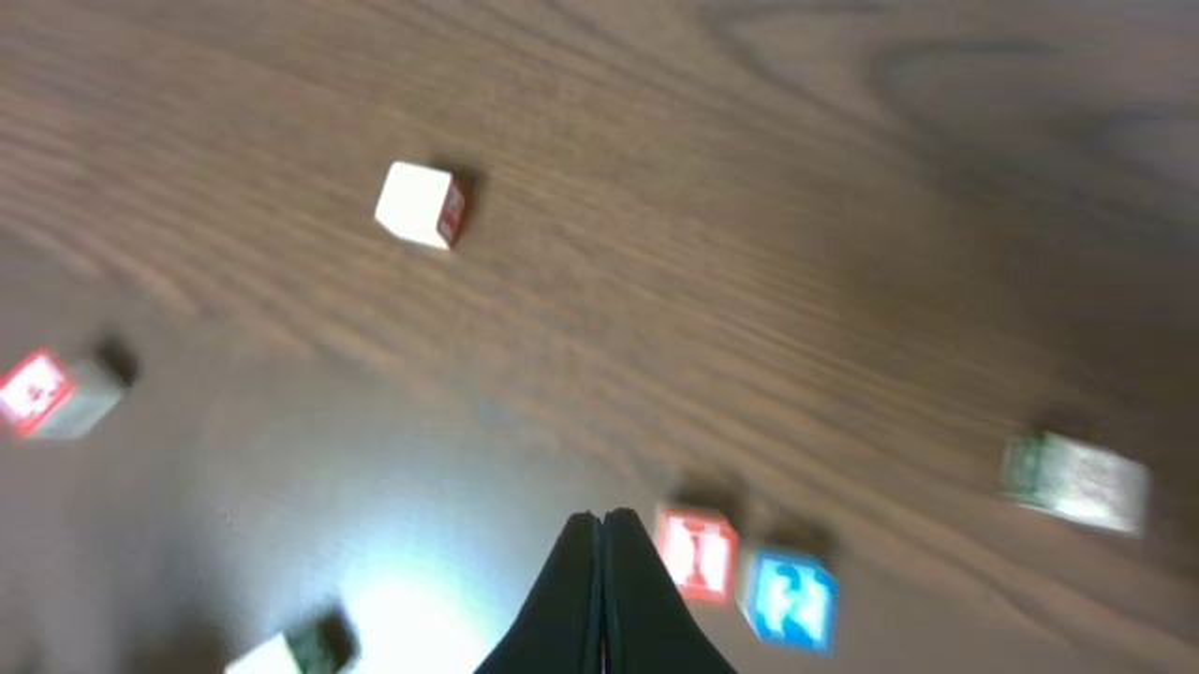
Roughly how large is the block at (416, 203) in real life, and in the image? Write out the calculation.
Actual size ≈ 4.0 cm
Edge pixels: (381, 194), (463, 215)
Apparent size = √((463 - 381)² + (215 - 194)²) = 85 px
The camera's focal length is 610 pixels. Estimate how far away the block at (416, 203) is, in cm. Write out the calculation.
Distance = focal length · actual size / apparent size = 610 · 4.0 / 85 = 28.7 cm
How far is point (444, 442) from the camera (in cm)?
30.2
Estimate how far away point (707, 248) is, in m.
0.311
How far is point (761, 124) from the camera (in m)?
0.321
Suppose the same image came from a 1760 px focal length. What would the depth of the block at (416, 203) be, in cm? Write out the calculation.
Distance = focal length · actual size / apparent size = 1760 · 4.0 / 85 = 82.8 cm
